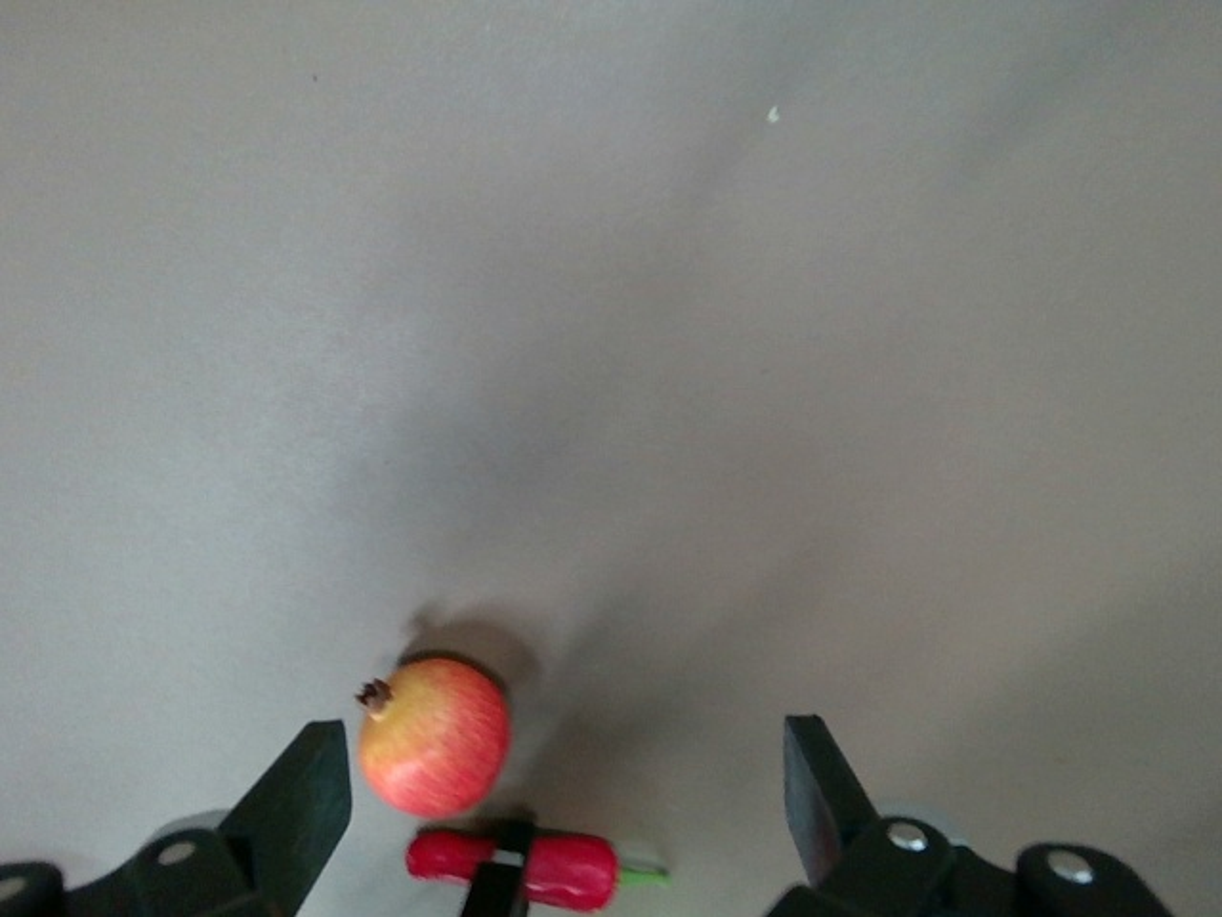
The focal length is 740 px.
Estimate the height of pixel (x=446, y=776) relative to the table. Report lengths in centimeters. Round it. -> It's 6cm up.
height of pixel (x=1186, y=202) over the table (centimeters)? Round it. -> Its height is 0cm.
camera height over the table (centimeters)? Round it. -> It's 31cm up.
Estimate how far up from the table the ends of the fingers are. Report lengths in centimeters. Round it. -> The tips are 19cm up.
